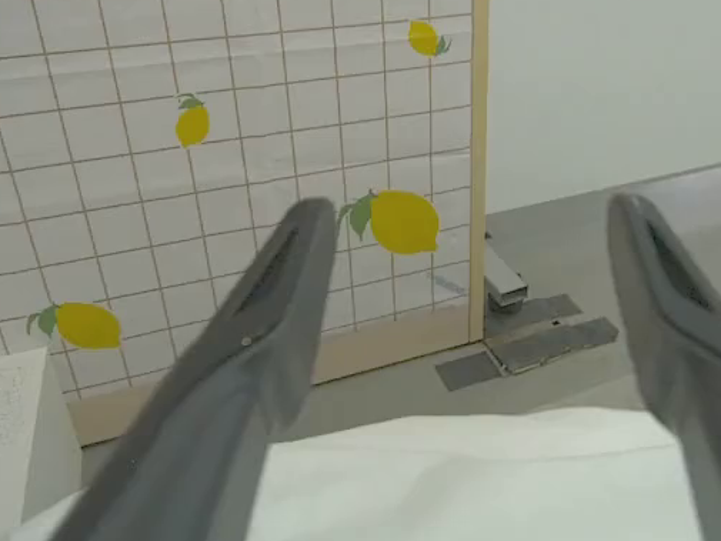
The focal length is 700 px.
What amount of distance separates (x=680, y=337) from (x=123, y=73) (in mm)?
624

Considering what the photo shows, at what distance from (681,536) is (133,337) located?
63.8cm

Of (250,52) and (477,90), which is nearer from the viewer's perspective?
(250,52)

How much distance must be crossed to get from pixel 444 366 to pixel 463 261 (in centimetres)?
13.8

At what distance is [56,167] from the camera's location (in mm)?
651

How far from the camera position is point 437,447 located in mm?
252

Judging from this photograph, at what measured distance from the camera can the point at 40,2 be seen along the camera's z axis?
57.5 cm

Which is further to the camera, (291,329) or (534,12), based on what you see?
(534,12)

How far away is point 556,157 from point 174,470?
100.6 centimetres

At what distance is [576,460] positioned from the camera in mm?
248

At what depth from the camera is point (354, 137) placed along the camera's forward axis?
717 mm

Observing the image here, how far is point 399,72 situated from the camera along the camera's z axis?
0.691m

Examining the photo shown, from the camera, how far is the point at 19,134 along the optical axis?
0.627 metres

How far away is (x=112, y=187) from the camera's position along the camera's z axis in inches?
26.59

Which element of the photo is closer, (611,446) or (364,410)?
(611,446)

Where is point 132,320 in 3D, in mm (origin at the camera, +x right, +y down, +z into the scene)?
(-231, 48, 756)

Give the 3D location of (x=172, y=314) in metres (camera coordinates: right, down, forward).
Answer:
(-0.195, 0.043, 0.767)
